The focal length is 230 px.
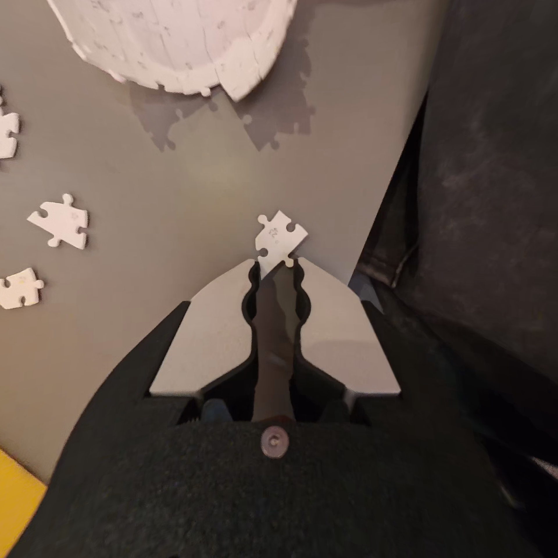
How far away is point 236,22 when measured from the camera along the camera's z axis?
139mm

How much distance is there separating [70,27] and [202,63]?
6.3cm

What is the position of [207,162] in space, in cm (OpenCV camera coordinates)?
(-4.6, -7.5, 15.1)

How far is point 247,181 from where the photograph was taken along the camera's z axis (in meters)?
0.15

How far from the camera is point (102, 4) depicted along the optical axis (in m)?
0.12

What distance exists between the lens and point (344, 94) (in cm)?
14.6

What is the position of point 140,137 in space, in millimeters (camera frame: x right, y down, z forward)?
(-90, -92, 152)

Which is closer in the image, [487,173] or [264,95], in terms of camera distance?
[487,173]

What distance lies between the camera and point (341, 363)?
2.73 inches

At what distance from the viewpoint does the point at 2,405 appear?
0.521 feet

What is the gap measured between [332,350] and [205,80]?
17.2 centimetres

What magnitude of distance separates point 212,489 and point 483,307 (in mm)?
141

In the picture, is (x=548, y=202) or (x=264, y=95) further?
(x=264, y=95)

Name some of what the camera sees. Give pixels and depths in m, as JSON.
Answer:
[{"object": "grey desk", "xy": [181, 181], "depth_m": 0.152}]

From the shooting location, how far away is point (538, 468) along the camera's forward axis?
8.44 inches

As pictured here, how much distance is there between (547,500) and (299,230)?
30.7 centimetres

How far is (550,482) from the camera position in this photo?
206 mm

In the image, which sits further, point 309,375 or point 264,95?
point 264,95
